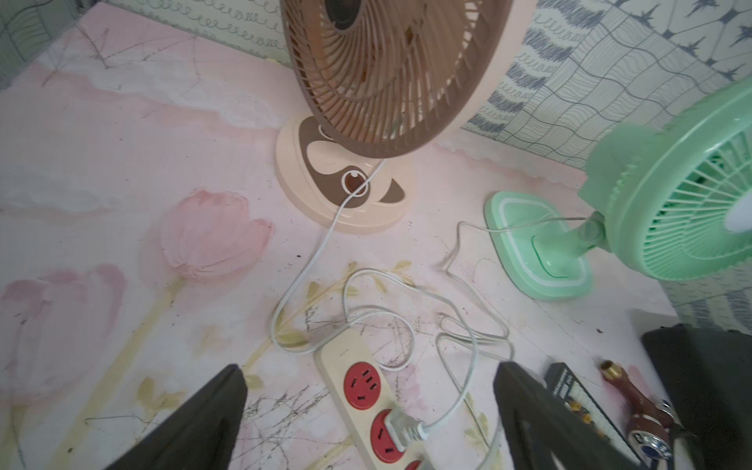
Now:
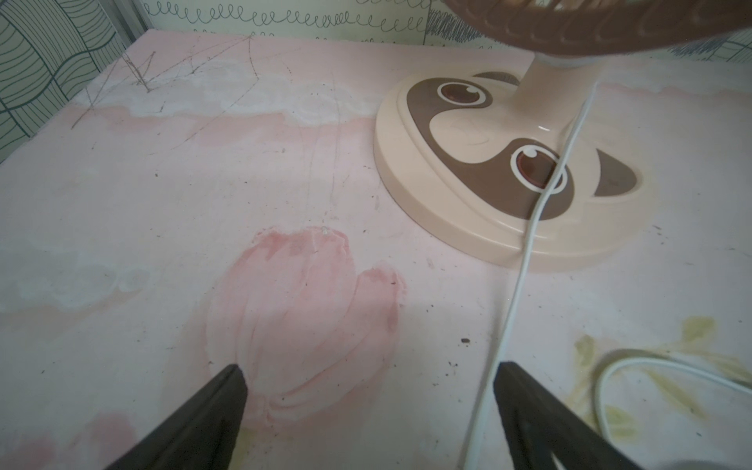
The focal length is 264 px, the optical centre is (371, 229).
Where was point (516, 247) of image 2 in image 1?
[331, 218]
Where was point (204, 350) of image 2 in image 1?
[159, 243]
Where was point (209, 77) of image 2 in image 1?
[159, 68]
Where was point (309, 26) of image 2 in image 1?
[245, 39]
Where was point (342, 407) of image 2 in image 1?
[232, 274]
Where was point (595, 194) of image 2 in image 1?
[379, 200]
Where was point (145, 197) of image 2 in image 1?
[114, 153]
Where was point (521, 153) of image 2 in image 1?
[349, 173]
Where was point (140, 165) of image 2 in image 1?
[107, 129]
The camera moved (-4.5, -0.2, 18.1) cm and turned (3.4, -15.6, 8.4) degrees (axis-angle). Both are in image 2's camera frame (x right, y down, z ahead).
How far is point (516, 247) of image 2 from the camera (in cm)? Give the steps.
Same point in image 1: (331, 218)
Lens distortion: small
With the camera's turn undone = (331, 218) rotated by (-3.4, 15.6, -8.4) degrees = (403, 234)
Disparity in x = 403 - 516 = -113 px
Pixels from centre = 403 - 371 = 32 px
Depth = (focal length * move right - pixels from centre * move ahead) / disparity = (264 * (-4.5) - 32 * 18.1) / (-113) = (-1188 - 579.2) / (-113) = -1767.2 / (-113) = 15.6 cm
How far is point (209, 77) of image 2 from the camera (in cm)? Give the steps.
Same point in image 1: (159, 68)
Lens distortion: small, but non-square pixels can throw off triangulation
Depth by eye ~ 28.1 cm
